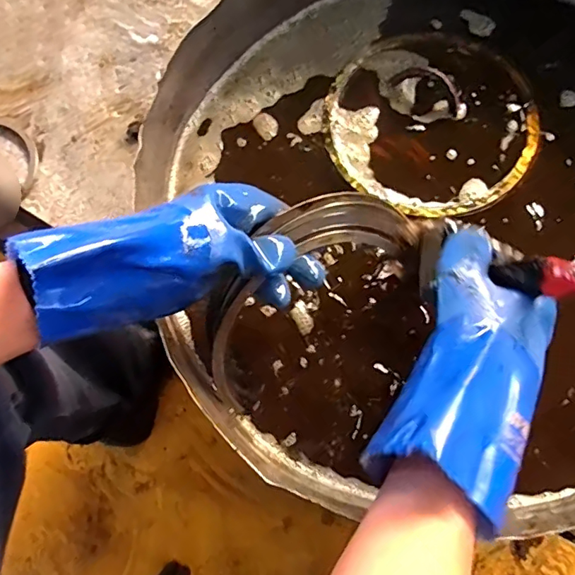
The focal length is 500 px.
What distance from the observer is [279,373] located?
0.473 metres

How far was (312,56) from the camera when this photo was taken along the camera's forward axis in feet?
1.811

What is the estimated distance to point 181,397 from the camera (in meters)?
0.753

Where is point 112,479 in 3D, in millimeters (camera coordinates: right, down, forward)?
(-259, 285, 748)

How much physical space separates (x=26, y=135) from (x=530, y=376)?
85.5 cm

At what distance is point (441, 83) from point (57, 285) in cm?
43.5

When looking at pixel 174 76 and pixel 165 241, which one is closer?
pixel 165 241

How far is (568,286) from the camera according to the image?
325 millimetres

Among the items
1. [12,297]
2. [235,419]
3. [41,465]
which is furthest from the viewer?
[41,465]

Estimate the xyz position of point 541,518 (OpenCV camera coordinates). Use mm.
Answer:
(190, 173, 378)

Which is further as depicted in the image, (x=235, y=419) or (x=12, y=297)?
(x=235, y=419)

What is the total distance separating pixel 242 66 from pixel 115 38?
0.491 metres

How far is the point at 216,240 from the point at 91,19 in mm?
801

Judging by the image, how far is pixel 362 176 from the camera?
0.512 metres

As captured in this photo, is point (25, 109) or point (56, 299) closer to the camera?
point (56, 299)

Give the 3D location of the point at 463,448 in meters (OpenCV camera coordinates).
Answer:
(0.098, 0.090, 0.282)

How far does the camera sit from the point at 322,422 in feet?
1.501

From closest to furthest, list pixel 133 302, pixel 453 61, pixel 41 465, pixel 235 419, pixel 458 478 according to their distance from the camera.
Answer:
pixel 458 478
pixel 133 302
pixel 235 419
pixel 453 61
pixel 41 465

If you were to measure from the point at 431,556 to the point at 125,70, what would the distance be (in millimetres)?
896

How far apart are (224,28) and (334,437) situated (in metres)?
0.406

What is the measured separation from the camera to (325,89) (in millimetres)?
545

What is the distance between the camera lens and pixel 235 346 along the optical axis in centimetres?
47.9

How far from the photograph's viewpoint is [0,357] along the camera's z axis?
328 mm
